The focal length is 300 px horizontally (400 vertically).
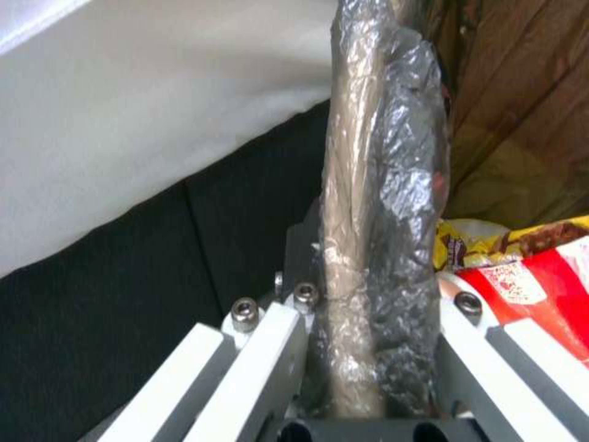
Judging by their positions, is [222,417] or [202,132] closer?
[222,417]

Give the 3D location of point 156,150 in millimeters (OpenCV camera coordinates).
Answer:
(-73, -30, 157)

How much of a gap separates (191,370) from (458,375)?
0.07 m

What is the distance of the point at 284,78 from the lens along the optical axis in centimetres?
17.5

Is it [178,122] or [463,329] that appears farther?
[178,122]

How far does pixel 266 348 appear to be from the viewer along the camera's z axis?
8.3cm

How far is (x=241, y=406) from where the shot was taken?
6.8cm

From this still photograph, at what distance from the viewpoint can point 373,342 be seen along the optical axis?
0.09m

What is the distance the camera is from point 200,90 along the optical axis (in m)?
0.16

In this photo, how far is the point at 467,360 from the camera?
0.246 feet

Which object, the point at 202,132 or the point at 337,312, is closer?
the point at 337,312

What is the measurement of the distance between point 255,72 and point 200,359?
122 mm

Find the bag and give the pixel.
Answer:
[381, 185]

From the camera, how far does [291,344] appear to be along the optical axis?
0.09 meters

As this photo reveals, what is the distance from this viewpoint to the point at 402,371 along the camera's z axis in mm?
85

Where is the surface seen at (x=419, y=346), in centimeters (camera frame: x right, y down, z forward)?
(3.6, 2.6, 8.5)

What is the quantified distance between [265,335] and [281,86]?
12.6 centimetres
